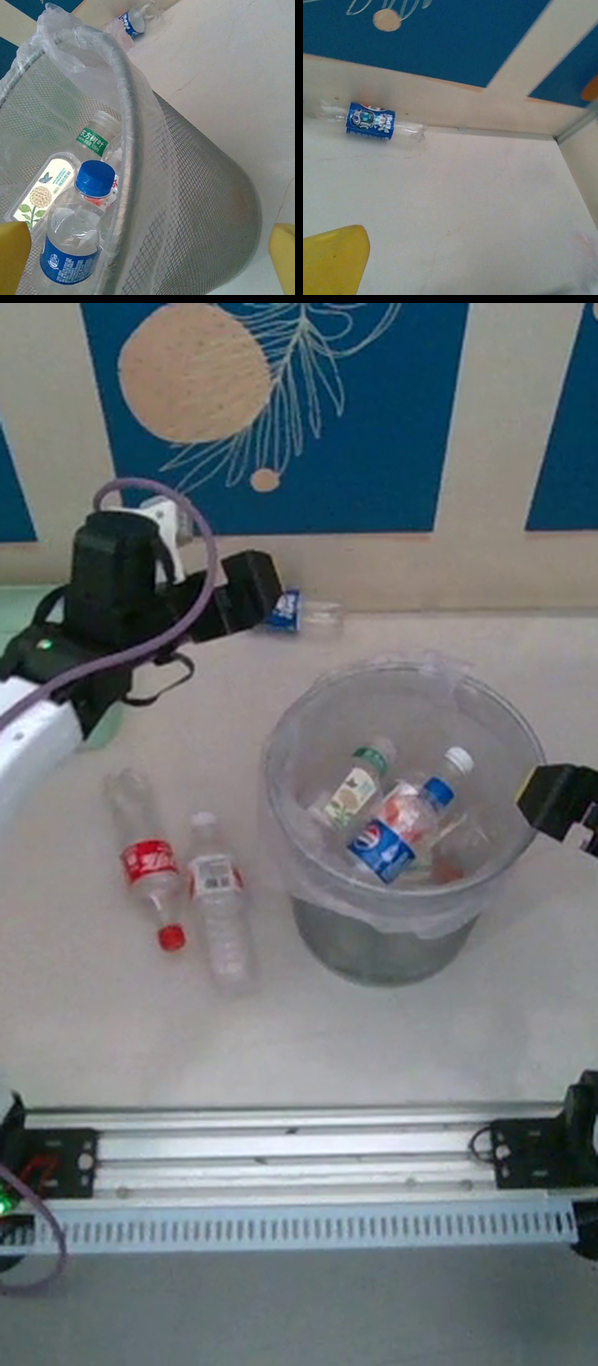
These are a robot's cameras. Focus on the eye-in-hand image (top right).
- The blue-labelled bottle at (371, 120): still ahead of the fingertips after they advance 10 cm in the direction they face? Reply YES or NO.
= YES
- How much do the fingers need to go left or right to get in line with the blue-labelled bottle at (371, 120) (centimeters)? Number only. Use signs: + is left.
= +20.0
